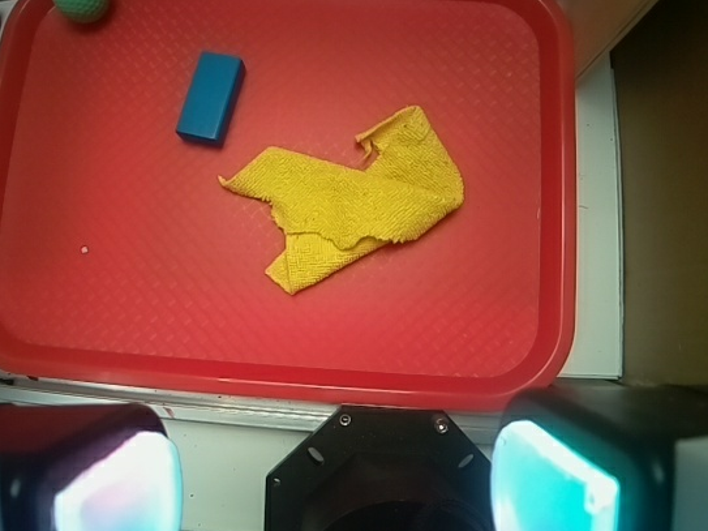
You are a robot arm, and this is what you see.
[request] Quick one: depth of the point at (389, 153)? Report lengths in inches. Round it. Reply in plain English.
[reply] In this image, the depth of the point at (389, 153) is roughly 11 in.
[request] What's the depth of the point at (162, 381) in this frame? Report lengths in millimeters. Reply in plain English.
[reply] The point at (162, 381) sits 268 mm from the camera.
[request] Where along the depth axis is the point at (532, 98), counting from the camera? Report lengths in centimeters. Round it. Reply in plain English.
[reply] Measured from the camera, the point at (532, 98) is 31 cm away.
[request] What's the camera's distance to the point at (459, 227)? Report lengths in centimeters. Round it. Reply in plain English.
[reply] In camera coordinates, the point at (459, 227) has a depth of 30 cm.
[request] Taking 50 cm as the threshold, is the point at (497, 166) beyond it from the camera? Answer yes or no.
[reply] No
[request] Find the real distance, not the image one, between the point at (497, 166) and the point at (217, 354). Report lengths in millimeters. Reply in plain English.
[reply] The point at (497, 166) and the point at (217, 354) are 231 mm apart.
